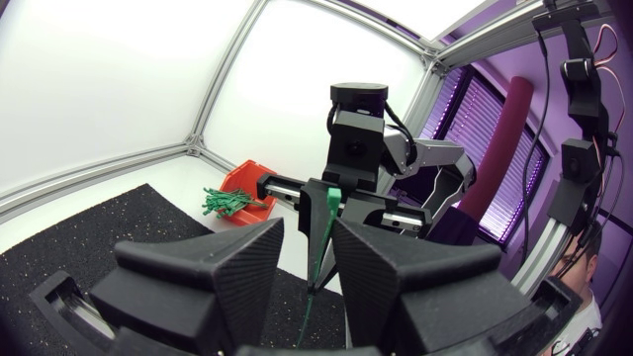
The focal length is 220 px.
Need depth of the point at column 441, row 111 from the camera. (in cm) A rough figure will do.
Maybe 222 centimetres.
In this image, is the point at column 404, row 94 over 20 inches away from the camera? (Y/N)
Y
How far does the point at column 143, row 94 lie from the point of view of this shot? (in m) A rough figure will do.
0.48 metres or so.
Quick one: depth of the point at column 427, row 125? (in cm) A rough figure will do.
Looks like 228 centimetres.
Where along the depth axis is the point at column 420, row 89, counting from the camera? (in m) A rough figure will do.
0.71 metres from the camera.
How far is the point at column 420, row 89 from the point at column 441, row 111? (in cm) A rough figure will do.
I'd say 192 centimetres.
